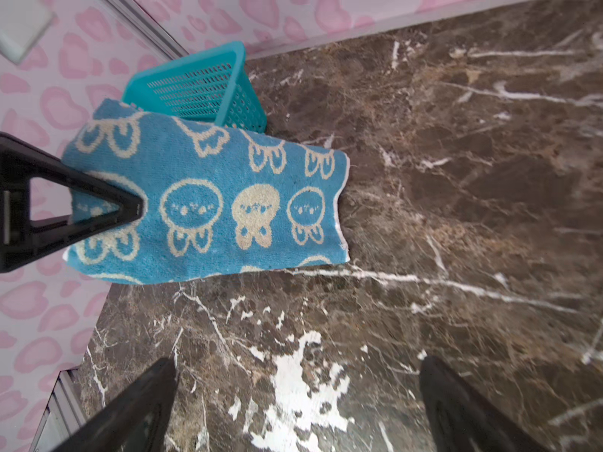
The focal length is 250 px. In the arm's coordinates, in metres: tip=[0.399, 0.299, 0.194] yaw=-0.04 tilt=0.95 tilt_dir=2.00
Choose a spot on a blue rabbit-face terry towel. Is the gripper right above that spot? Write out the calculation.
Blue rabbit-face terry towel: pixel (210, 203)
Going straight down, the gripper lands at: (397, 342)
Offset right in the picture ≈ -0.107 m
Offset up in the picture ≈ 0.105 m
Picture right, in the arm's axes = (cos(yaw), sin(yaw)) = (cos(-0.04), sin(-0.04)) = (0.999, -0.040)
Picture up, in the arm's axes = (-sin(yaw), cos(yaw)) = (0.040, 0.999)
Move = offset right × picture right + offset up × picture up = -0.107 × (0.999, -0.040) + 0.105 × (0.040, 0.999) = (-0.103, 0.109) m
New position = tip + move = (0.399, 0.299) + (-0.103, 0.109) = (0.296, 0.408) m
Distance to move = √((-0.103)² + 0.109²) = 0.150 m
Lined up (within 0.02 m)? 0.150 ≥ 0.02, so no
